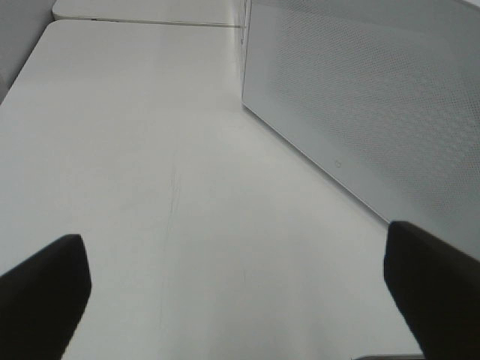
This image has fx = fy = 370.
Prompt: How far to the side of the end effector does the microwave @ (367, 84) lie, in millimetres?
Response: right 125 millimetres

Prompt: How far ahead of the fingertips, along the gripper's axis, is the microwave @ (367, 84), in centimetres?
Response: 24.9 centimetres

